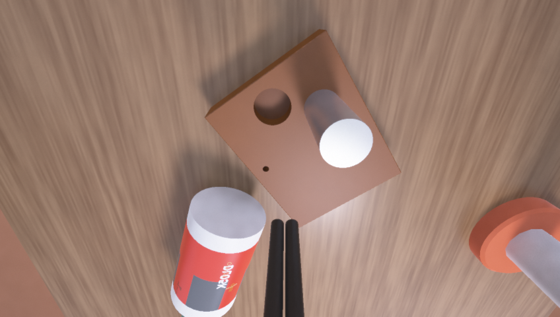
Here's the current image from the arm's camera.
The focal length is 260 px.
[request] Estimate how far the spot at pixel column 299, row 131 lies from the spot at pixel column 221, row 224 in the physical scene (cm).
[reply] 9.1
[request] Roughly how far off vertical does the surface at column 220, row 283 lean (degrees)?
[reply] 75
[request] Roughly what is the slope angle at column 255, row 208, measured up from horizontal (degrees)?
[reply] 90
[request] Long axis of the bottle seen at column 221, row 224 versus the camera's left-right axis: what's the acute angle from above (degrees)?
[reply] 71
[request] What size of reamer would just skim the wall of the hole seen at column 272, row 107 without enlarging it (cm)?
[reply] 2.7
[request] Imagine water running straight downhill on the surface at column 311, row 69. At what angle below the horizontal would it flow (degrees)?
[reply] 0
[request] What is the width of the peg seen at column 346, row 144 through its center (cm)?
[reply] 2.7
